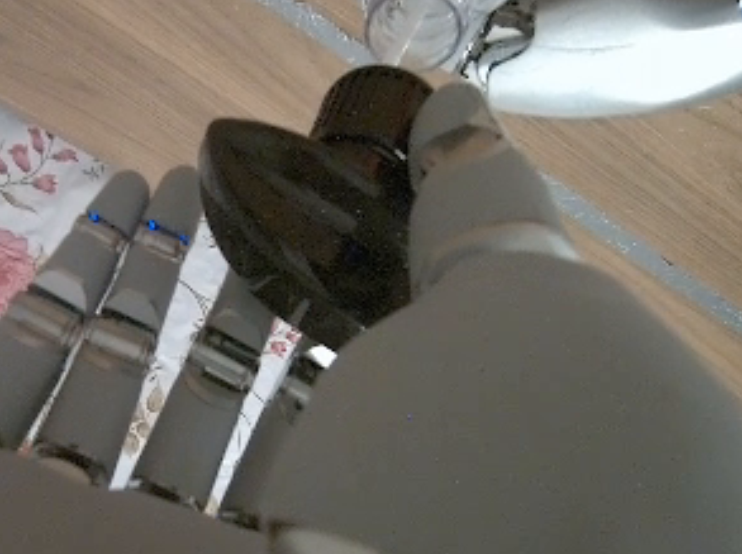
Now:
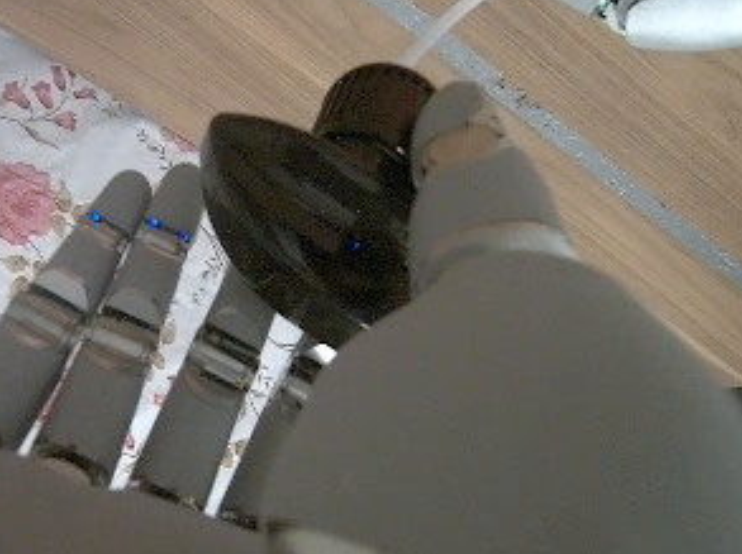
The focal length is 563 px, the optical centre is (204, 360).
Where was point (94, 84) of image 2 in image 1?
[74, 145]
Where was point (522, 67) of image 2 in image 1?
[517, 129]
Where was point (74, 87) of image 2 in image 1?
[53, 149]
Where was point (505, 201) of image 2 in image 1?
on the gripper
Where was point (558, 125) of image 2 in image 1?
[556, 186]
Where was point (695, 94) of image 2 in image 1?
[701, 156]
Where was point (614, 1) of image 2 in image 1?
moved
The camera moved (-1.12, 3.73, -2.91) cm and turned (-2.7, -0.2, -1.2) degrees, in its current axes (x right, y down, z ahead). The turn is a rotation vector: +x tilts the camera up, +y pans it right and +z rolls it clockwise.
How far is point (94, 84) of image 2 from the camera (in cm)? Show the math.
Match in image 1: (74, 145)
Lens distortion: small, but non-square pixels can throw off triangulation
Estimated depth ≈ 59.1 cm
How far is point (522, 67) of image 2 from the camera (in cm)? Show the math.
Match in image 1: (517, 129)
Lens distortion: small, but non-square pixels can throw off triangulation
Estimated depth ≈ 42.1 cm
